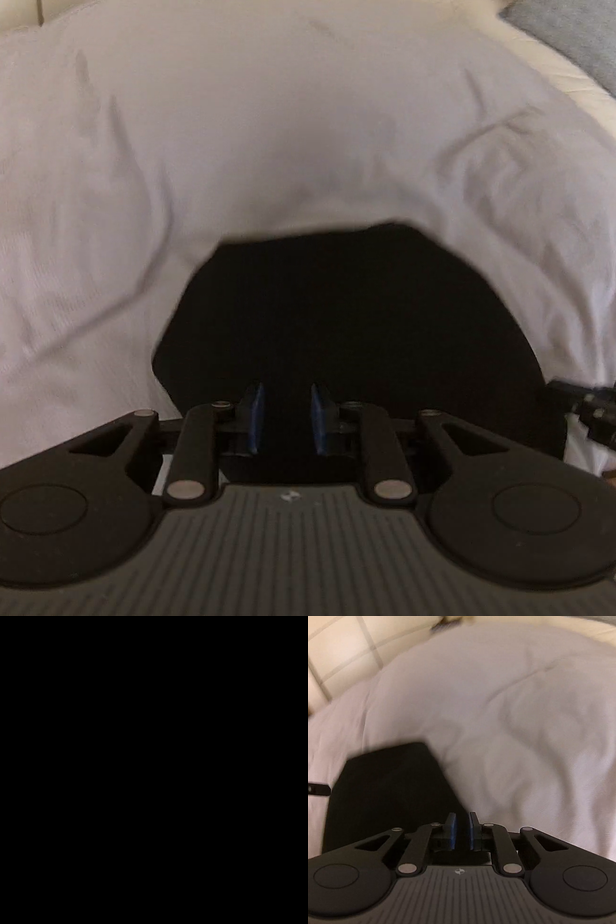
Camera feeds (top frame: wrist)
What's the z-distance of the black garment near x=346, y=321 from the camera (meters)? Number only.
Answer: 0.185
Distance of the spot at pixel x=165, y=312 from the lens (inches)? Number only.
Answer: 9.7
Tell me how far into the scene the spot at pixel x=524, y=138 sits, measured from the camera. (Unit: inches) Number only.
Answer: 15.7
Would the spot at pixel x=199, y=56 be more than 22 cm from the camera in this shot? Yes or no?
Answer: Yes.
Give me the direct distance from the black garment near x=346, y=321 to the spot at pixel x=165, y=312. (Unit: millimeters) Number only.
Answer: 140
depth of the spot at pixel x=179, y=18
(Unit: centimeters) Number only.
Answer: 33.8
